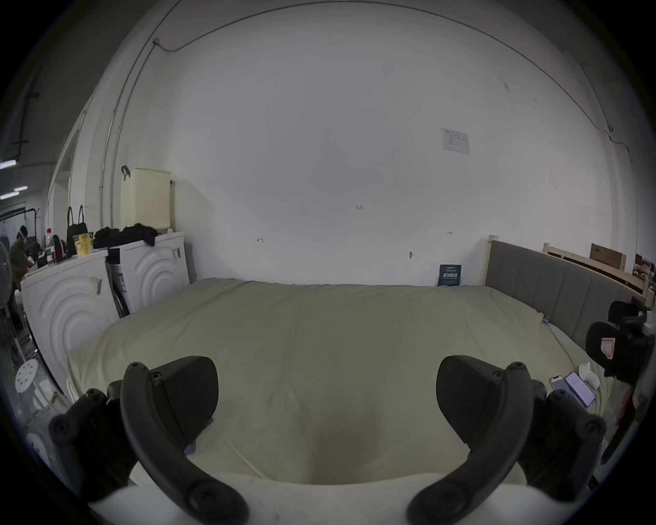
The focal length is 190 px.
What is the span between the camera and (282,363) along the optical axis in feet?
1.642

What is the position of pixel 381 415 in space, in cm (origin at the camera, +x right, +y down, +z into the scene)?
(11.6, 33.3, 33.1)

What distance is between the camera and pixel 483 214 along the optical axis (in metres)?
1.044

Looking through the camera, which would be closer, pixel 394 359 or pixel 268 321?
pixel 394 359

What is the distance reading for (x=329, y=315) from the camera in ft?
2.564

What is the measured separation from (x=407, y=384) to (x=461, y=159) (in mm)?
1344

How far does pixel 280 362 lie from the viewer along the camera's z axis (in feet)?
1.650

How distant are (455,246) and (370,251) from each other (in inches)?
23.48

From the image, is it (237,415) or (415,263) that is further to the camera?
(415,263)

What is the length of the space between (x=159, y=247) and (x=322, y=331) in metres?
1.123

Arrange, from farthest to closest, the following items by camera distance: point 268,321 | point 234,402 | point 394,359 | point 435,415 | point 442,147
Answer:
point 442,147 → point 268,321 → point 394,359 → point 234,402 → point 435,415

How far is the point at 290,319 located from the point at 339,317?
0.196 metres

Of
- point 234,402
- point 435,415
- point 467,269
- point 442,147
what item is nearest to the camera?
point 435,415

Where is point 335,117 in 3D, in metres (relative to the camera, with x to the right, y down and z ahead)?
(0.044, -0.917, 1.004)

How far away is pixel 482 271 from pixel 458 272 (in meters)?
0.213

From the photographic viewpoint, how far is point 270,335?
2.090 ft

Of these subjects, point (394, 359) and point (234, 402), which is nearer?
point (234, 402)

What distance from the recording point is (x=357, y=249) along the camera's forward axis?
3.909ft

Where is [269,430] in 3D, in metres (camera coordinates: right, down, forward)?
(-0.120, 0.344, 0.290)

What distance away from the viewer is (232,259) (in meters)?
1.292

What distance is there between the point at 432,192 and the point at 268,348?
121.5 centimetres

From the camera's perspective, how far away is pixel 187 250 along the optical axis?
51.85 inches

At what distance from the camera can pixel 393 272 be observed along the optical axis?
1204mm
